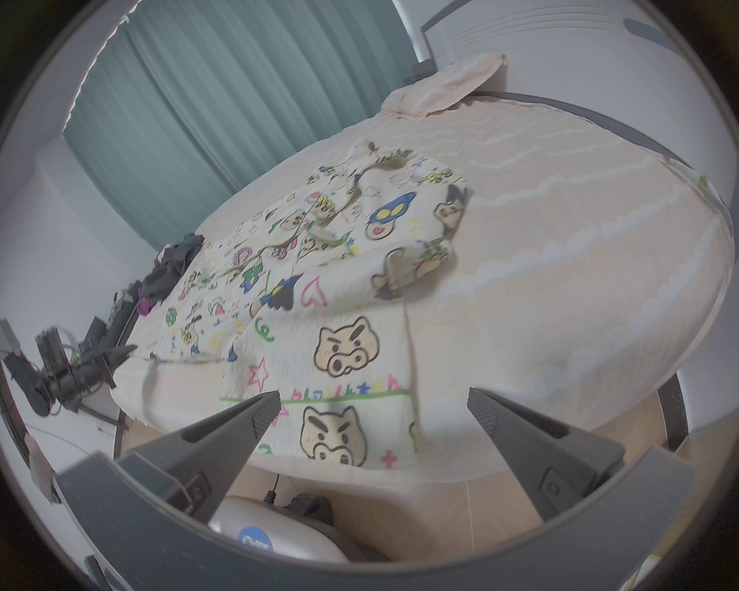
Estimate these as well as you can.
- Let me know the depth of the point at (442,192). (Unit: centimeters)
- The depth is 15.8 centimeters.
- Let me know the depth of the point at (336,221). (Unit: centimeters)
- The depth is 25.5 centimeters.
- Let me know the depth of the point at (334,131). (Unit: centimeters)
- The depth is 120.7 centimeters.
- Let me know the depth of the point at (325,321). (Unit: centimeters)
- The depth is 14.5 centimeters.
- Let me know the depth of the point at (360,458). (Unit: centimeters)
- The depth is 9.1 centimeters.
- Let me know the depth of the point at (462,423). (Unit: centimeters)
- The depth is 8.6 centimeters.
